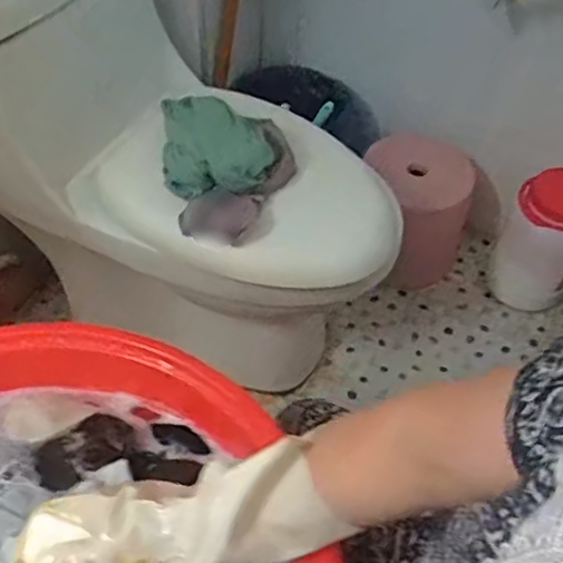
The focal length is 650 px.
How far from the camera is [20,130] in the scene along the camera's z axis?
0.957 meters

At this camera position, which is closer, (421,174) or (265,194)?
(265,194)

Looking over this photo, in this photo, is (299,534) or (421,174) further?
(421,174)

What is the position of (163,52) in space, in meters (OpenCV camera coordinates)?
(-0.214, -0.410, 1.224)

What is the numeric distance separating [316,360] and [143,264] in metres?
0.499

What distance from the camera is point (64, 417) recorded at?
2.116 feet

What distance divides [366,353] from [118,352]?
0.847m

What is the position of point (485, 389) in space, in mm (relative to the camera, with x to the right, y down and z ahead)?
(125, 66, 395)

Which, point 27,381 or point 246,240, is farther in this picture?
point 246,240

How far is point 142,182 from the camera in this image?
1064 millimetres

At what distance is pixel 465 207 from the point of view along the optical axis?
1.533 metres

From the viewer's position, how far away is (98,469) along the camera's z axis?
23.55 inches

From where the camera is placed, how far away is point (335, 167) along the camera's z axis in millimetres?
1039

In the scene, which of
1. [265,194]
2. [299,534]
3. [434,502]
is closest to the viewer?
[434,502]

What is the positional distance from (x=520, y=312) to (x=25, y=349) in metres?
1.168

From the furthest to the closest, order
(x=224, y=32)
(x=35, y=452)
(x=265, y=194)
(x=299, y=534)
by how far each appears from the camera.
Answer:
(x=224, y=32) → (x=265, y=194) → (x=35, y=452) → (x=299, y=534)

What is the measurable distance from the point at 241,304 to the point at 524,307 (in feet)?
2.534

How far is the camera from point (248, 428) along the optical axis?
22.88 inches

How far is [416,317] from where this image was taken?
1469 mm

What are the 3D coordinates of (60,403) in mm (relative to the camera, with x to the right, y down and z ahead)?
(-223, 123, 652)

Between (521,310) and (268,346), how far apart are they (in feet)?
1.945

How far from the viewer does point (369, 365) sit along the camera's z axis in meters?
1.373

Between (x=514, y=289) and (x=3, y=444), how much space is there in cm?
118.3
